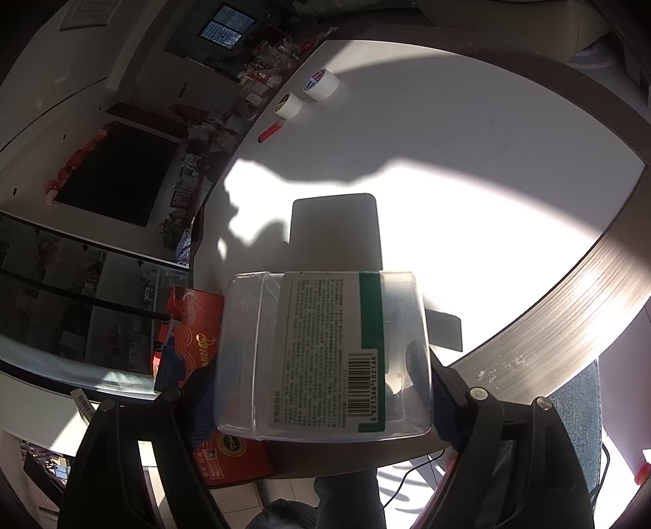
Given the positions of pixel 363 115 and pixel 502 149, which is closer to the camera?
pixel 502 149

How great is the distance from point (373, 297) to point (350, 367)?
26 millimetres

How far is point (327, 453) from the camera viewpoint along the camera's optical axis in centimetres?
17.4

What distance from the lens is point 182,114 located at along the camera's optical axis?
3114 millimetres

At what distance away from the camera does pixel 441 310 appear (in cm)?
14.7

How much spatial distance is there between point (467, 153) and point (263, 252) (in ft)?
0.889

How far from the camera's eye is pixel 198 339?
29.1 cm

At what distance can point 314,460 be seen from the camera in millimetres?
182

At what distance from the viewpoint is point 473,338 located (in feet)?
0.416

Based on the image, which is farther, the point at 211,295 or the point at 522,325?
the point at 211,295

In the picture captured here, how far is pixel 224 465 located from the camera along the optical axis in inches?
7.09

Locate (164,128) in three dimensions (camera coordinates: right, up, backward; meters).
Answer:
(-2.564, 2.207, -2.973)

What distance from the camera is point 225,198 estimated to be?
54.8 cm

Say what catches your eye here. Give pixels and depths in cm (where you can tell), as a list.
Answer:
- box [199,326]: 31.1 cm
- clear plastic container [326,354]

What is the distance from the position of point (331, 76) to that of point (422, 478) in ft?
3.303

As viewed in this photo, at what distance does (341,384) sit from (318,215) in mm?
211

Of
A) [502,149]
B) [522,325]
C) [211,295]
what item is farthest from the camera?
[211,295]

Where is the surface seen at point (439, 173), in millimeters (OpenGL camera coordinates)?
(88, 71, -169)
